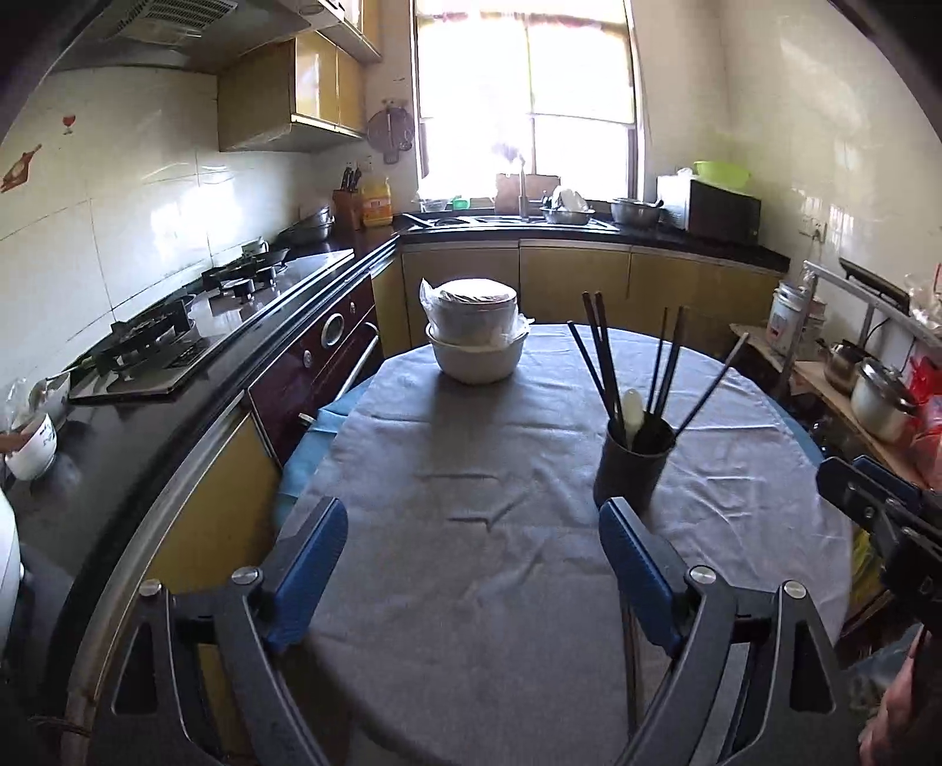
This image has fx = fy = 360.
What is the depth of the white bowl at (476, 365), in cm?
62.4
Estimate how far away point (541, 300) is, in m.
1.303
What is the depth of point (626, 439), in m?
0.381
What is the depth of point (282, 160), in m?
1.183
